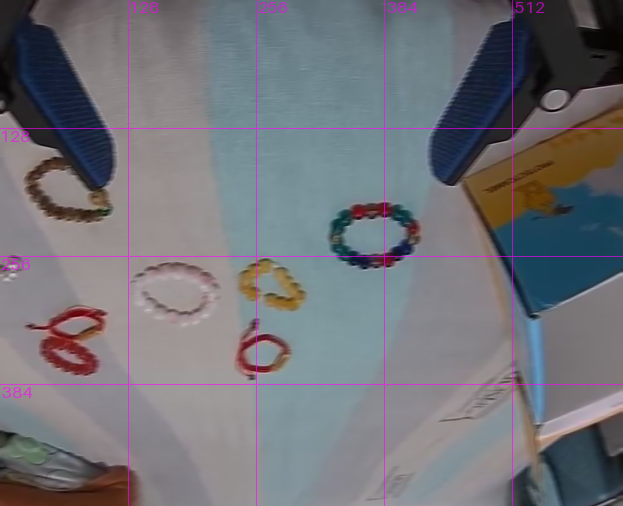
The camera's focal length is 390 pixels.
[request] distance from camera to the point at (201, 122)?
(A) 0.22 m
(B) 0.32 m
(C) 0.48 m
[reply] A
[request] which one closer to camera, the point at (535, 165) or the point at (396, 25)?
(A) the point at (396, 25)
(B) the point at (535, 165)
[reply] A
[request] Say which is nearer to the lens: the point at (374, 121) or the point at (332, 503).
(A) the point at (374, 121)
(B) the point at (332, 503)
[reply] A
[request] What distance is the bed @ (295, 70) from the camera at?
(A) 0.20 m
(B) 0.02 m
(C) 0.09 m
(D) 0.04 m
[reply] A
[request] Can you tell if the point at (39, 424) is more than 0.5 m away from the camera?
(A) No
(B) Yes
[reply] B
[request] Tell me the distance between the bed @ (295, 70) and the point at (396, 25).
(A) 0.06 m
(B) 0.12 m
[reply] A
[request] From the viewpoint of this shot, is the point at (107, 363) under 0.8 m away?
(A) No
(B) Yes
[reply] B
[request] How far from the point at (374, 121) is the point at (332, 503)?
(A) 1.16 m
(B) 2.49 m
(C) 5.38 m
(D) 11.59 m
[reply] A
